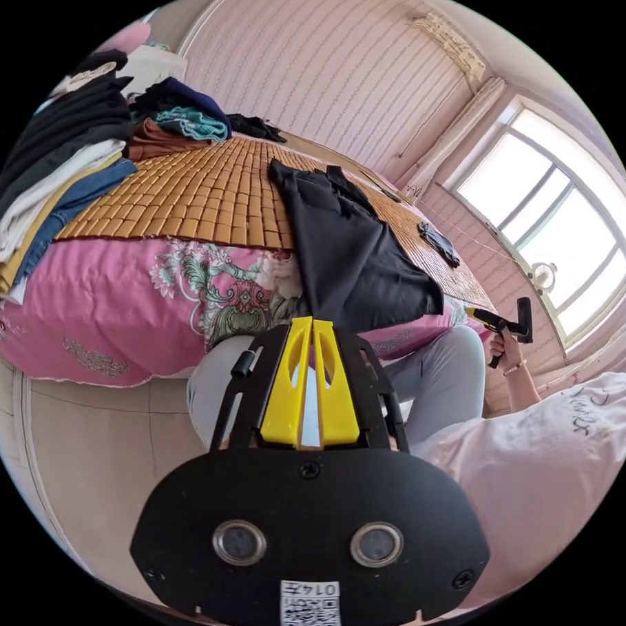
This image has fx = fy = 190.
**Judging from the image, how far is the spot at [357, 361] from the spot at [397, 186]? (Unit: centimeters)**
Straight line: 254.4 cm.

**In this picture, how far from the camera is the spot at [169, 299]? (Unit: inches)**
6.9 in, roughly.

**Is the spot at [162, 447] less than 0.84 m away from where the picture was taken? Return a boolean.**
True

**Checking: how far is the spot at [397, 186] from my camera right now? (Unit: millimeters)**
1891 mm from the camera.

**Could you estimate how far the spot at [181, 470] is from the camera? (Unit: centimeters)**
4.0 cm, roughly.

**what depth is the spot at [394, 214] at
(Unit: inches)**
It's 31.2 in away.

